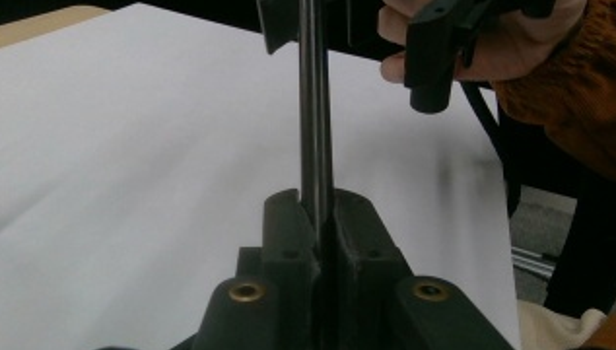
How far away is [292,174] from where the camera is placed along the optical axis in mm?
321

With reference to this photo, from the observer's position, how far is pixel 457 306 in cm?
6.8

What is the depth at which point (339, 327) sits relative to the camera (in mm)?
87

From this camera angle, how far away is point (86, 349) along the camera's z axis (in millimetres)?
178

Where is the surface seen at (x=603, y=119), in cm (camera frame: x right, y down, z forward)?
(20.3, -3.8, 30.8)

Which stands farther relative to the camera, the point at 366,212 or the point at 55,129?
the point at 55,129

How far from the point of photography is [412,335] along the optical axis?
6.3 cm

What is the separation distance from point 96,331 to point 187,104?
23.9cm

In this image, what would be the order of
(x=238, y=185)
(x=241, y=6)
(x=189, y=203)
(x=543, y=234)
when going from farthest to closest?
(x=543, y=234), (x=241, y=6), (x=238, y=185), (x=189, y=203)

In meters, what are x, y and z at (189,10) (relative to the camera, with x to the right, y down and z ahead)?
(-0.328, -0.451, 1.160)

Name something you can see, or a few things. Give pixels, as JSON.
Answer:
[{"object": "brush handle", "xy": [309, 111]}]

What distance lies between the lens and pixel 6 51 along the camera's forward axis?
1.332 feet

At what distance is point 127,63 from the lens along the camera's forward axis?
0.43m

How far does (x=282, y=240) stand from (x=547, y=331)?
1.012 feet

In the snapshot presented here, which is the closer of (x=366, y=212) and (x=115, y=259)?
(x=366, y=212)

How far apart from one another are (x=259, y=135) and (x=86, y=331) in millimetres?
213

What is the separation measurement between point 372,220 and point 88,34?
497 millimetres

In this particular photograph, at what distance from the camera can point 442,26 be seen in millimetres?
131
